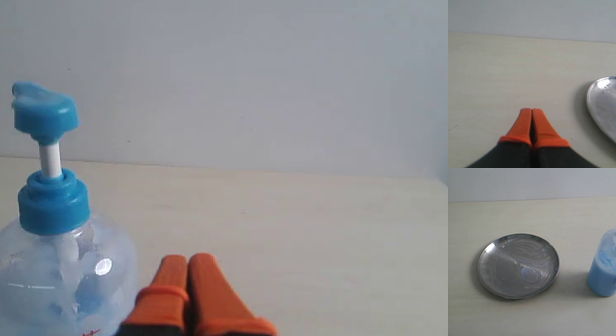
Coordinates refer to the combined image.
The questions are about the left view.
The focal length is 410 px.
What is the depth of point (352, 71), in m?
0.638
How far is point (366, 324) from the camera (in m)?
0.422
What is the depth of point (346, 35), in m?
0.613
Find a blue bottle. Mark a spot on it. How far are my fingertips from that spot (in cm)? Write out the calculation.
Where the fingertips would meet: at (188, 287), depth ≈ 12.0 cm
Blue bottle: at (55, 296), depth ≈ 20.4 cm
Ahead = object depth - fingertip depth = 20.4 - 12.0 = 8.4 cm
Right of the fingertips ≈ -6.4 cm
Down from the fingertips ≈ 2.8 cm
Total distance = √(ahead² + right² + down²) = √(8.4² + (-6.4)² + 2.8²) = 10.9 cm
